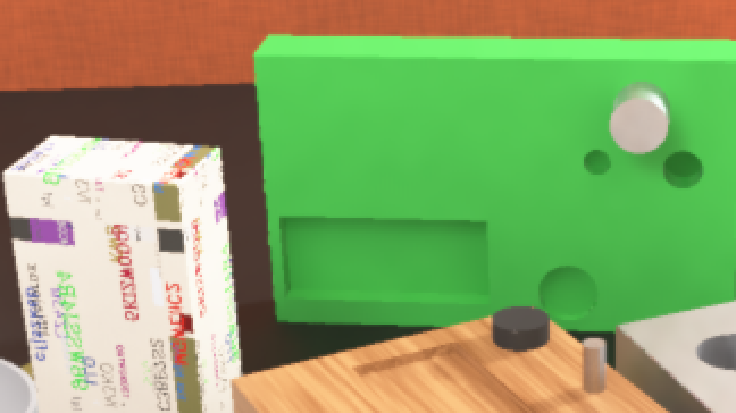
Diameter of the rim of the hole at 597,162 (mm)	11 mm
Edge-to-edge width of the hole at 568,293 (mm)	25 mm
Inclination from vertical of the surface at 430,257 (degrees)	0 deg
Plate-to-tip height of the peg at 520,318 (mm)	8 mm
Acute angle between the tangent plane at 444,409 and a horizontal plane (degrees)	0 deg
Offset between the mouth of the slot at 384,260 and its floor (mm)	10 mm
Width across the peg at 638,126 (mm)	23 mm
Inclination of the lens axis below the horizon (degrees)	22 deg
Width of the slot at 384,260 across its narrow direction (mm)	38 mm
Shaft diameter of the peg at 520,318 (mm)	20 mm
